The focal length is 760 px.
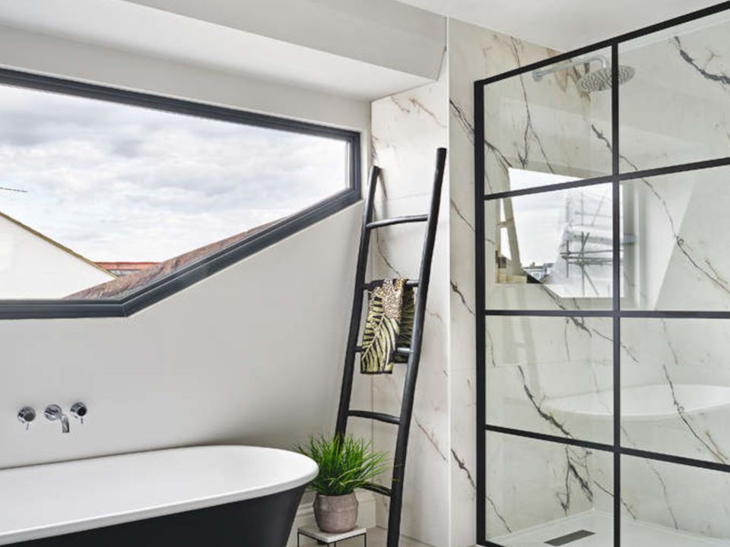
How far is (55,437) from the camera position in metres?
2.99

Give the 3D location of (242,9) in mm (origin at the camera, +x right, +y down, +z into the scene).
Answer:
(-478, -1029, 2953)

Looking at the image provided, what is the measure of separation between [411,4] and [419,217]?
3.15 feet

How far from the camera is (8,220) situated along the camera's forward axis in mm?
2991

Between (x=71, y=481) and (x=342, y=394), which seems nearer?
(x=71, y=481)

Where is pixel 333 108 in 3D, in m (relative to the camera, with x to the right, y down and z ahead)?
(-0.16, -0.85, 3.88)

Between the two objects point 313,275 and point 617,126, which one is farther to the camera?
point 313,275

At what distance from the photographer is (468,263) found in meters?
3.63

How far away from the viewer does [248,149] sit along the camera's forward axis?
3681 millimetres

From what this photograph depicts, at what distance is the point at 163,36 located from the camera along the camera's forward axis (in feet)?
9.96

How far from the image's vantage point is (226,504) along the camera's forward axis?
262 centimetres

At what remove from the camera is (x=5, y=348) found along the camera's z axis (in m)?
2.88

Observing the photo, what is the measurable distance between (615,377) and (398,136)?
1.60 m

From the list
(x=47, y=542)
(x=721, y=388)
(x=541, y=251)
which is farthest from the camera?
(x=541, y=251)

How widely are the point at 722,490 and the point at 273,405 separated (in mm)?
1925

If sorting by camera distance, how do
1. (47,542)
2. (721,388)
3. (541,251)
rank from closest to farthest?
1. (47,542)
2. (721,388)
3. (541,251)

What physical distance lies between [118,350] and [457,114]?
73.8 inches

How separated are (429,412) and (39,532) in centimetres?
188

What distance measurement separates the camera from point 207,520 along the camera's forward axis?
8.53ft

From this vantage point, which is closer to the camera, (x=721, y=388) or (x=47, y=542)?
(x=47, y=542)

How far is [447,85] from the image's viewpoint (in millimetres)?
3576

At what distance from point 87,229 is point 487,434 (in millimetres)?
2024

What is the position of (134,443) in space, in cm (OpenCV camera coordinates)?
(-97, 72, 319)
